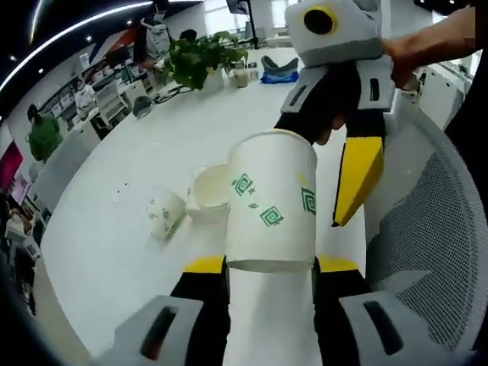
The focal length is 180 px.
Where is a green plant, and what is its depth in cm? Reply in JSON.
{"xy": [196, 58], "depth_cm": 56.3}
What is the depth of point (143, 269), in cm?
24.0
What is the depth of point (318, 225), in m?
0.279
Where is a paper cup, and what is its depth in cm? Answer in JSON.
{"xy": [272, 219], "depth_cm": 8.9}
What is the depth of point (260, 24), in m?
3.929
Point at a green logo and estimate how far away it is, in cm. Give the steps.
Location: (309, 200)
Endpoints: (308, 190), (308, 211)
Apparent size = 211 - 190 = 21 px
Physical size ≈ 1.2 cm
Distance from the camera = focal length * physical size / apparent size = 180 * 1.2 / 21 = 10.3 cm
